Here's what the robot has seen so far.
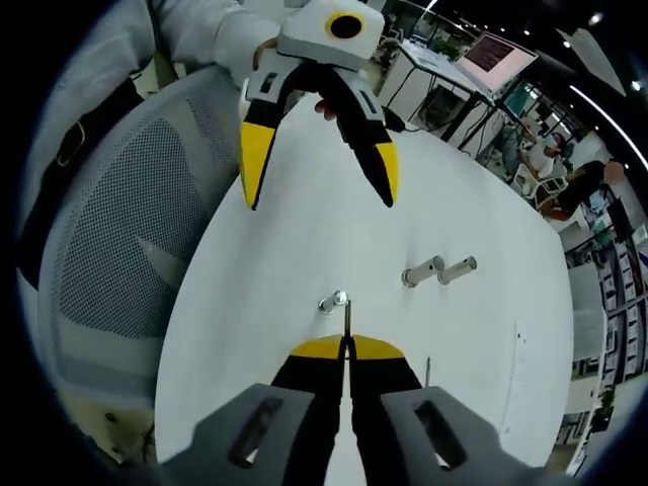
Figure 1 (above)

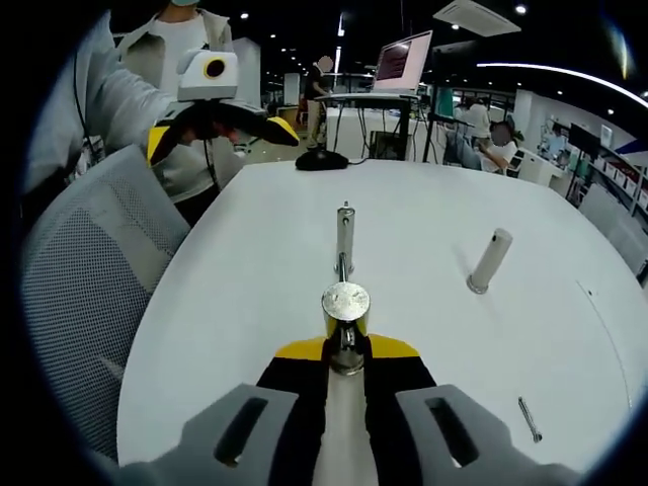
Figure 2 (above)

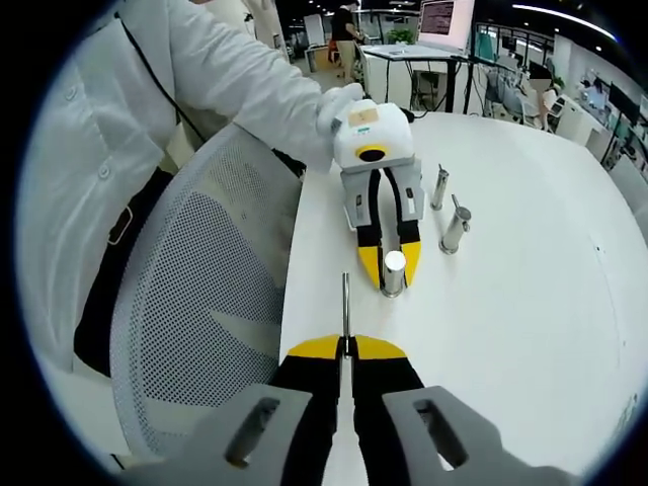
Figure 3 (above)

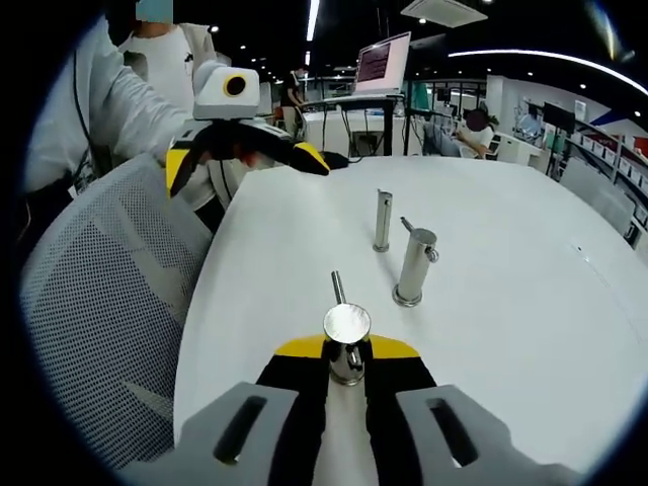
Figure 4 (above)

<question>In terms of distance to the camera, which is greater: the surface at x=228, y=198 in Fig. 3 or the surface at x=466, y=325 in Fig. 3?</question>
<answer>the surface at x=228, y=198 in Fig. 3</answer>
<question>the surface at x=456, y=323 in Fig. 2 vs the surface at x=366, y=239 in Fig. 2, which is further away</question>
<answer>the surface at x=366, y=239 in Fig. 2</answer>
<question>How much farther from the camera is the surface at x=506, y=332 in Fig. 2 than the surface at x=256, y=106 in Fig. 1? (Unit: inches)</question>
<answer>1.1 in</answer>
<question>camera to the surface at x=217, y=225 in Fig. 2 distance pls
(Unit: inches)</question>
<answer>10.2 in</answer>
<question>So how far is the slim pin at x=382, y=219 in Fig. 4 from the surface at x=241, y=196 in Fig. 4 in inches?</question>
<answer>11.3 in</answer>
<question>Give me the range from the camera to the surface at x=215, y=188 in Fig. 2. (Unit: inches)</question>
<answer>19.9 in</answer>
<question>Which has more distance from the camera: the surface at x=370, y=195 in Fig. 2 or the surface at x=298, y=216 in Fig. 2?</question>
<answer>the surface at x=370, y=195 in Fig. 2</answer>
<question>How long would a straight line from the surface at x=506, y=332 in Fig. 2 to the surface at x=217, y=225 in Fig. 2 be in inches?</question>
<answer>14.1 in</answer>
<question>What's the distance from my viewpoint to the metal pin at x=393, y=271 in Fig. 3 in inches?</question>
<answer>7.0 in</answer>
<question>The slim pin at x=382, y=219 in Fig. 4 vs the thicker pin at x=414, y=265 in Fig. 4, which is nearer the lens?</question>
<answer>the thicker pin</answer>
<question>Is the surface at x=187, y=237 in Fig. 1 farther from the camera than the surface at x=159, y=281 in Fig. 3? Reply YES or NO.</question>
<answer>YES</answer>
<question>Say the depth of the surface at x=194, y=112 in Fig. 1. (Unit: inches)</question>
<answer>7.4 in</answer>
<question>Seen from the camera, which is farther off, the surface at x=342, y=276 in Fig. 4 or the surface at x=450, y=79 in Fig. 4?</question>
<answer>the surface at x=450, y=79 in Fig. 4</answer>
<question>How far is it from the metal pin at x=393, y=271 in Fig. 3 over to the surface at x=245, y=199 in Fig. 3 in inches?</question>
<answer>8.3 in</answer>
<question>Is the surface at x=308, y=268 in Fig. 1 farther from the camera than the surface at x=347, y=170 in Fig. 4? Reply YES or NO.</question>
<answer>NO</answer>
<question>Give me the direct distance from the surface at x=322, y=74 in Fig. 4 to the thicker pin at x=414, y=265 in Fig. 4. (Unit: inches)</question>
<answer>229.9 in</answer>
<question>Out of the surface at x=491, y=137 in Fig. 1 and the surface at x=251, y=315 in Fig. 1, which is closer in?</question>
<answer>the surface at x=251, y=315 in Fig. 1</answer>
